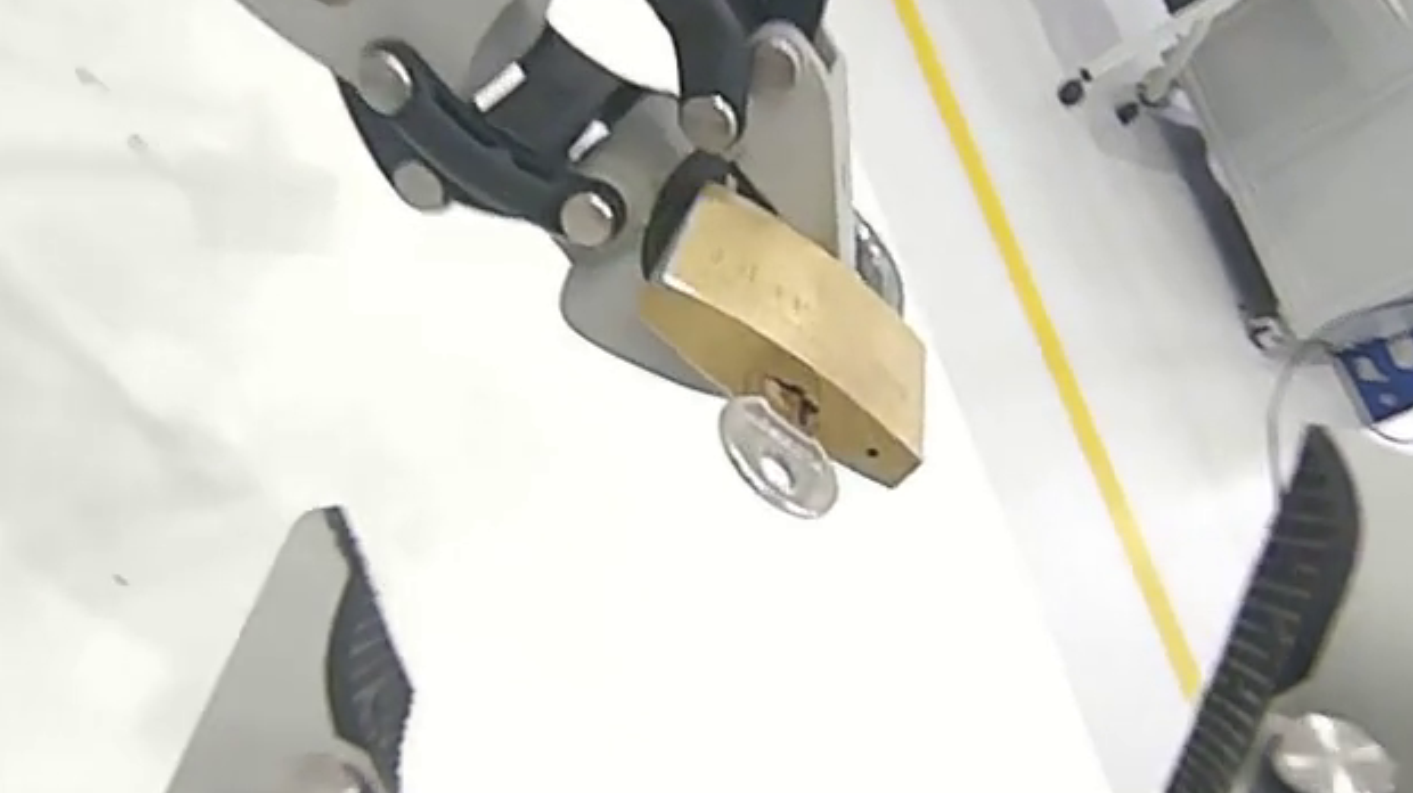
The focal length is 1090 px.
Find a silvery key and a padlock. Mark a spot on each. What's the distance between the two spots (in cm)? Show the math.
Silvery key: pixel (778, 452), depth ~ 17.3 cm
Padlock: pixel (787, 340), depth ~ 16.0 cm
Difference in the image plane ~ 1.6 cm
Depth difference = 17.3 - 16.0 = 1.3 cm
Straight-line distance = sqrt(difference in the image plane**2 + depth difference**2) = sqrt(1.6**2 + 1.3**2) = 2.1 cm
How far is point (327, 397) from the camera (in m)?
0.310
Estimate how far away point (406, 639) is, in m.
0.299
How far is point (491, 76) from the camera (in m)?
0.166
